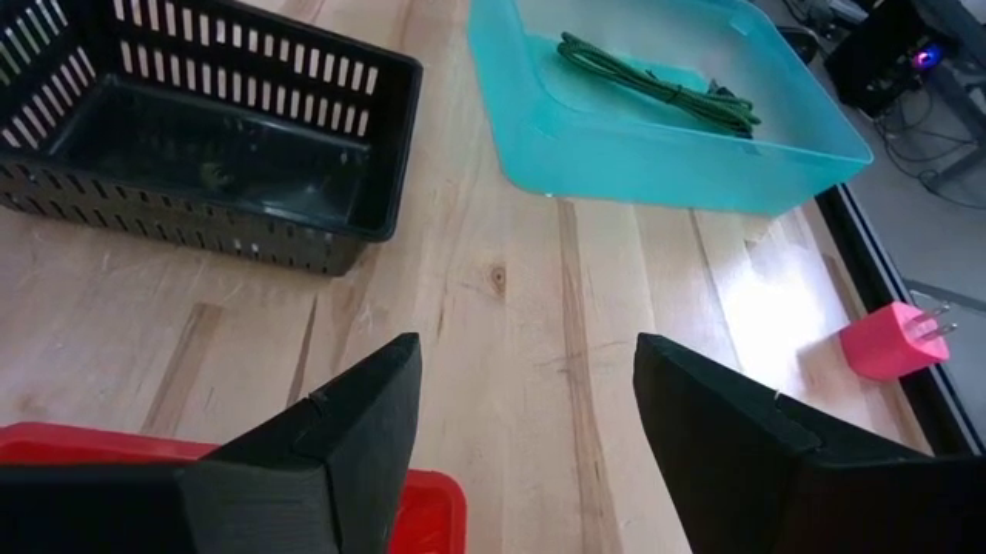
> If the red basket @ 36,443 gets towed away from the middle of the image, which side goes last, left or right?
right
> Suppose a sheet of paper hides the photo's left half. Would most of the pink plug @ 891,340 be hidden?
no
